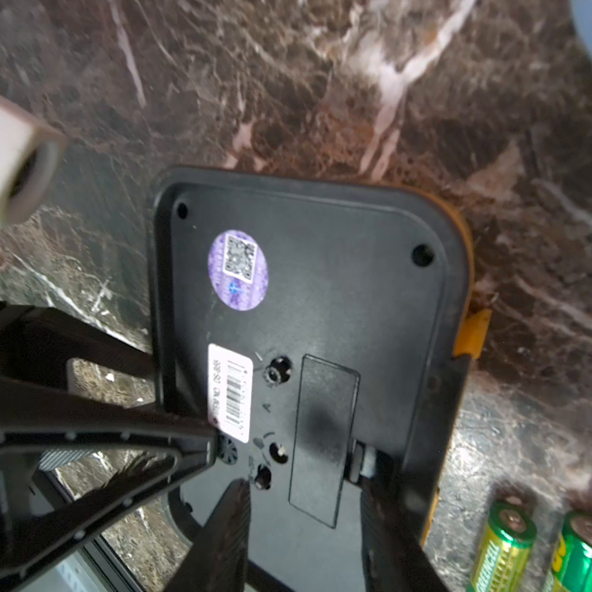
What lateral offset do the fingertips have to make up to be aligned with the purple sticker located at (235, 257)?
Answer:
0.8 in left.
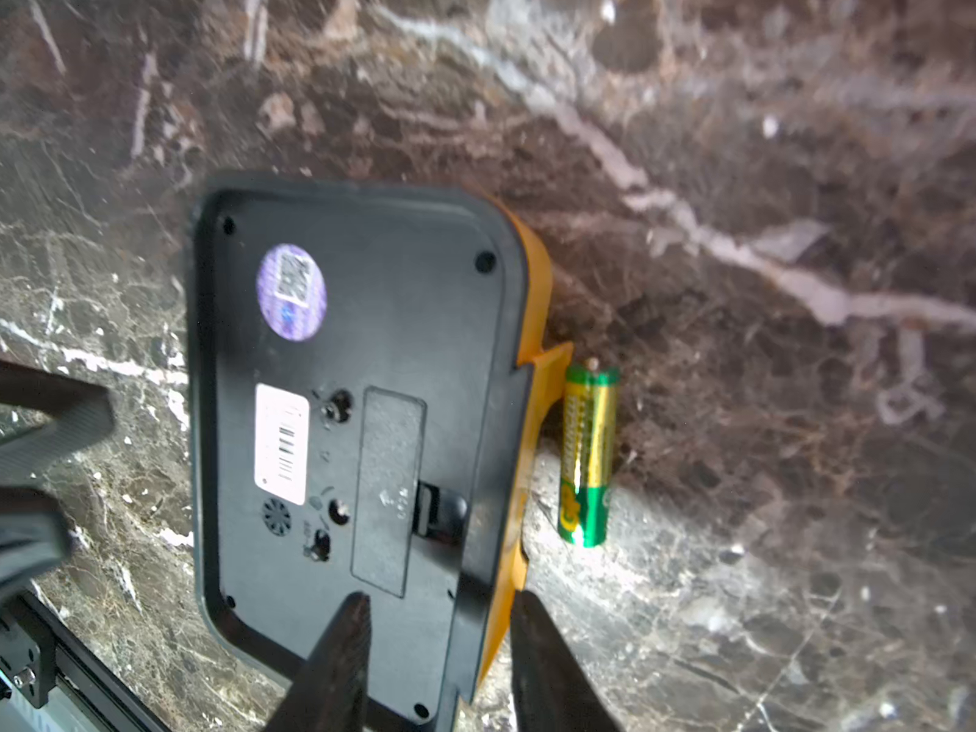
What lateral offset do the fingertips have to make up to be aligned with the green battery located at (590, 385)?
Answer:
1.6 in right.
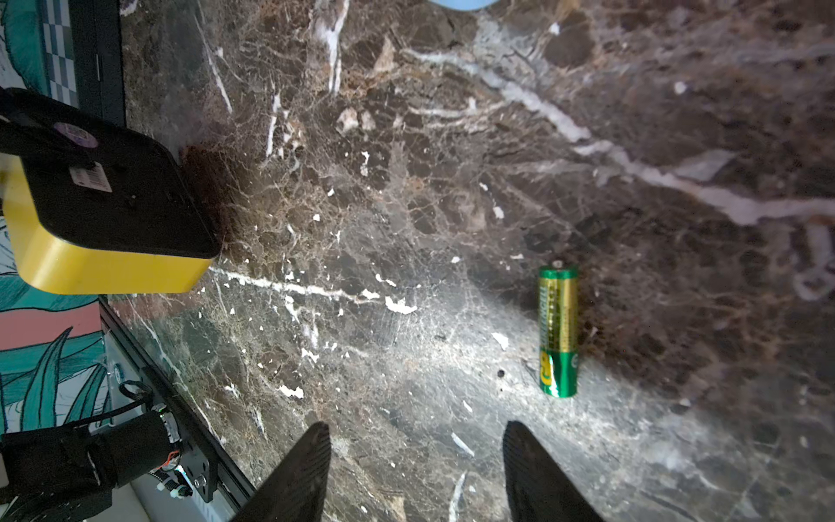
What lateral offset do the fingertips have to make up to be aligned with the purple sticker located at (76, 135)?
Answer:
9.4 in left.
